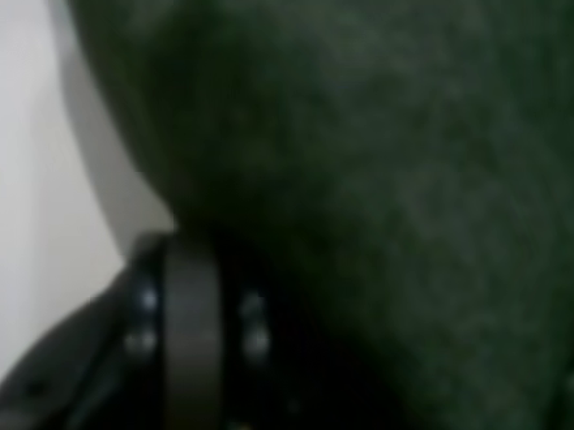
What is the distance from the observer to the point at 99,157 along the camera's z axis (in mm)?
119

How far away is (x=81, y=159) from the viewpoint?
0.118 m

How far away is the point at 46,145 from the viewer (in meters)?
0.118

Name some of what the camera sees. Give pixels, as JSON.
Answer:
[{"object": "shirt", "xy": [513, 166]}]

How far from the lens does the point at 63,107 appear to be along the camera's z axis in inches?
4.68

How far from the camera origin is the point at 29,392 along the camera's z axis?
0.081 meters

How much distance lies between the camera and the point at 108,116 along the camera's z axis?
120 millimetres
